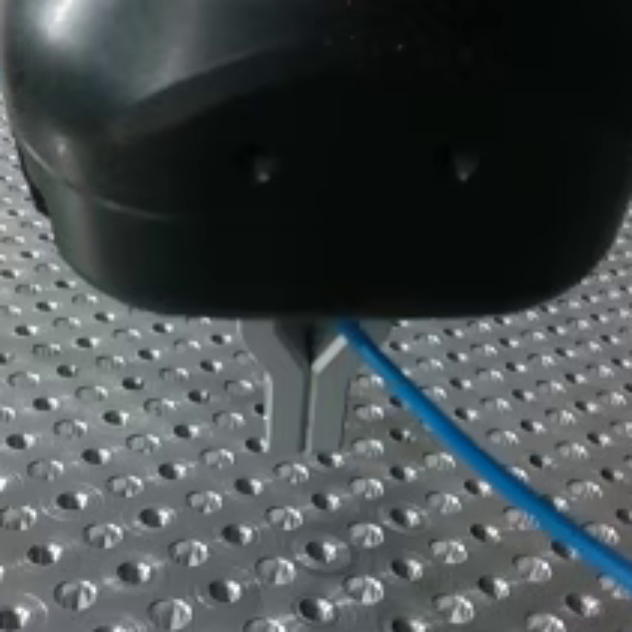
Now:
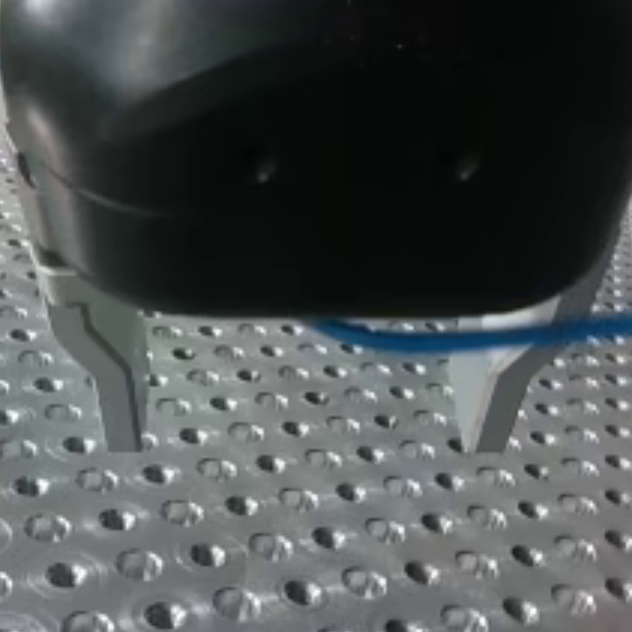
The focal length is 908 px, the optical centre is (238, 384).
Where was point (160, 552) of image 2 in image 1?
[183, 597]
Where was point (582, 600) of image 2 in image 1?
[540, 567]
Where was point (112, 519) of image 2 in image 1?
[129, 572]
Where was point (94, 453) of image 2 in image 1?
[90, 507]
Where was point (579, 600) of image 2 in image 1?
[537, 568]
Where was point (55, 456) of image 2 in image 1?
[52, 516]
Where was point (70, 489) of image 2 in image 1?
[80, 549]
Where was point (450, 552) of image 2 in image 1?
[424, 544]
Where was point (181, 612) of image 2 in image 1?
out of view
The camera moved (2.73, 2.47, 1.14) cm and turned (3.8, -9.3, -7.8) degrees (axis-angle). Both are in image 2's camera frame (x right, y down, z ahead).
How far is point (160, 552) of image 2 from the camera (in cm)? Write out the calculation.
Match in image 1: (183, 597)
Lens distortion: small
Corrected for the turn = (183, 597) rotated by (-3.8, 9.3, 7.8) degrees = (297, 662)
Parallax in x = 297 − 160 = 137 px
Pixels from centre = 297 − 238 = 59 px
Depth = (focal length × move right − pixels from centre × move ahead) ÷ parallax = (908 × 2.73 − 59 × 1.14) ÷ 137 = (2478.84 − 67.26) ÷ 137 = 2411.58 ÷ 137 = 17.6 cm
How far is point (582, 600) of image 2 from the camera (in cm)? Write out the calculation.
Match in image 1: (540, 567)
Lens distortion: small
Corrected for the turn = (540, 567) rotated by (-3.8, 9.3, 7.8) degrees = (686, 699)
Parallax in x = 686 − 582 = 104 px
Pixels from centre = 686 − 238 = 448 px
Depth = (focal length × move right − pixels from centre × move ahead) ÷ parallax = (908 × 2.73 − 448 × 1.14) ÷ 104 = (2478.84 − 510.72) ÷ 104 = 1968.12 ÷ 104 = 18.9 cm
